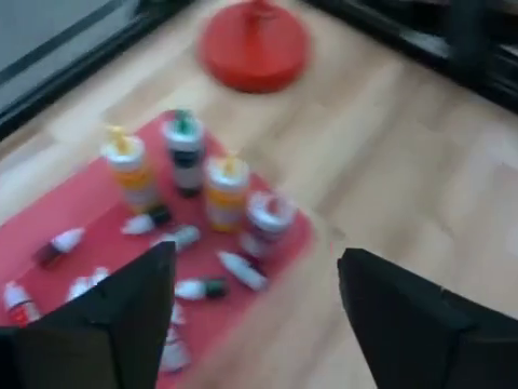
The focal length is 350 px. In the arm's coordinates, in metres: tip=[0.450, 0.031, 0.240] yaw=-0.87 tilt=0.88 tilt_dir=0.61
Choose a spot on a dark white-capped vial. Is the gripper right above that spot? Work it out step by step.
Dark white-capped vial: pixel (185, 133)
Where the gripper would land: (215, 350)
Offset right in the picture ≈ -0.035 m
Offset up in the picture ≈ 0.151 m
Picture right, in the arm's axes = (cos(yaw), sin(yaw)) = (cos(-0.87), sin(-0.87)) = (0.645, -0.764)
Picture up, in the arm's axes = (-sin(yaw), cos(yaw)) = (0.764, 0.645)
Move = offset right * picture right + offset up * picture up = -0.035 * (0.645, -0.764) + 0.151 * (0.764, 0.645) = (0.093, 0.124) m
New position = tip + move = (0.450, 0.031) + (0.093, 0.124) = (0.543, 0.155) m
Distance to move = sqrt(0.093^2 + 0.124^2) = 0.155 m
Lined up (within 0.02 m)? 0.155 >= 0.02, so no
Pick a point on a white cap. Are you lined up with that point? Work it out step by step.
White cap: pixel (65, 242)
Where the gripper would land: (215, 350)
Offset right in the picture ≈ -0.143 m
Offset up in the picture ≈ 0.089 m
Picture right, in the arm's axes = (cos(yaw), sin(yaw)) = (cos(-0.87), sin(-0.87)) = (0.645, -0.764)
Picture up, in the arm's axes = (-sin(yaw), cos(yaw)) = (0.764, 0.645)
Move = offset right * picture right + offset up * picture up = -0.143 * (0.645, -0.764) + 0.089 * (0.764, 0.645) = (-0.024, 0.167) m
New position = tip + move = (0.450, 0.031) + (-0.024, 0.167) = (0.426, 0.198) m
Distance to move = sqrt((-0.024)^2 + 0.167^2) = 0.169 m
Lined up (within 0.02 m)? 0.169 >= 0.02, so no
